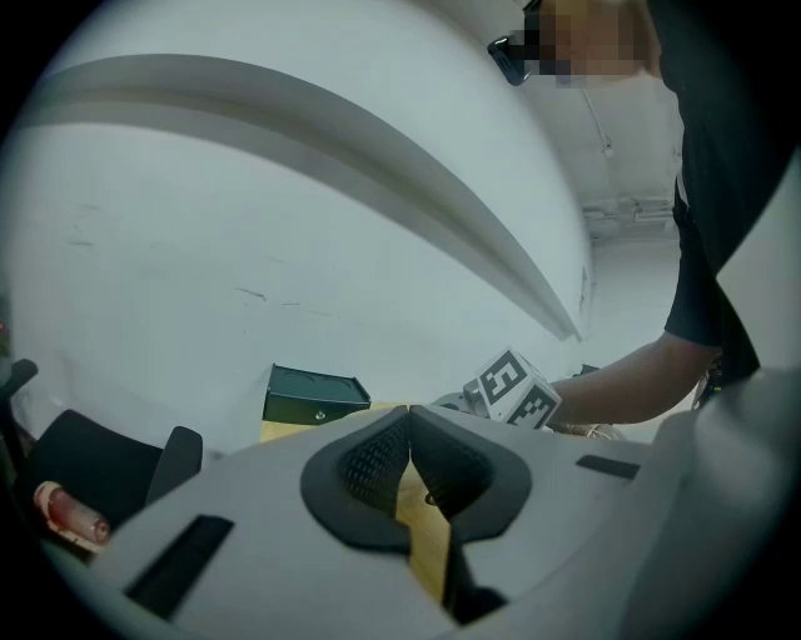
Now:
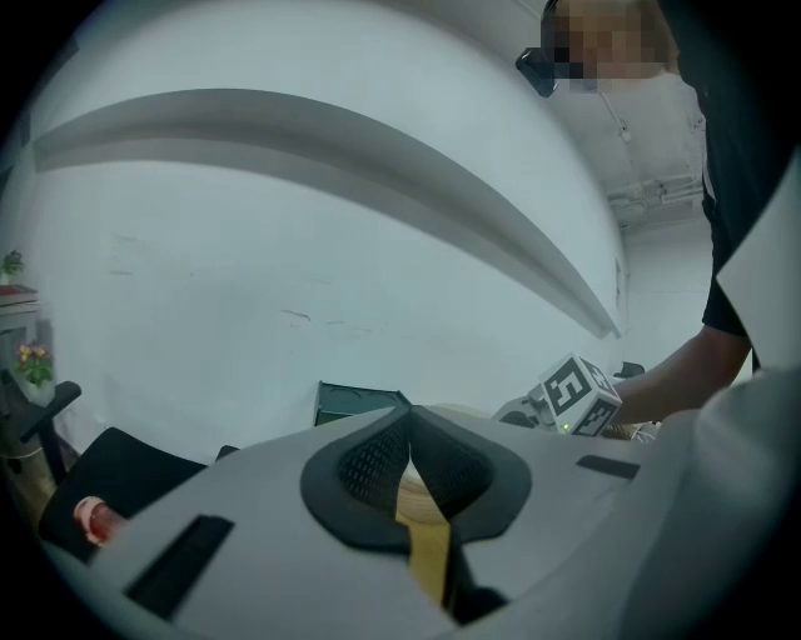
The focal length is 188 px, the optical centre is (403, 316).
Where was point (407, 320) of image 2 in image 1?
[366, 307]
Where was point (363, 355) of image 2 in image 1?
[318, 340]
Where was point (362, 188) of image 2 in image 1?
[332, 170]
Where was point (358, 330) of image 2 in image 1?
[314, 314]
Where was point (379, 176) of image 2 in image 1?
[352, 160]
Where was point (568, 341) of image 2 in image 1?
[525, 341]
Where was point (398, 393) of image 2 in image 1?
[354, 379]
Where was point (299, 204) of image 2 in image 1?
[266, 181]
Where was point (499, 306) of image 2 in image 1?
[462, 301]
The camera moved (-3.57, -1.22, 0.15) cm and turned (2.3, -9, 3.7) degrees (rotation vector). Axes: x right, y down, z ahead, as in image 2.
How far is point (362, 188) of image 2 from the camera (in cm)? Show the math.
In image 1: (332, 170)
Lens distortion: too large to triangulate
Depth ≈ 48.2 cm
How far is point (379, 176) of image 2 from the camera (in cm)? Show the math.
In image 1: (352, 160)
Lens distortion: too large to triangulate
Depth ≈ 49.9 cm
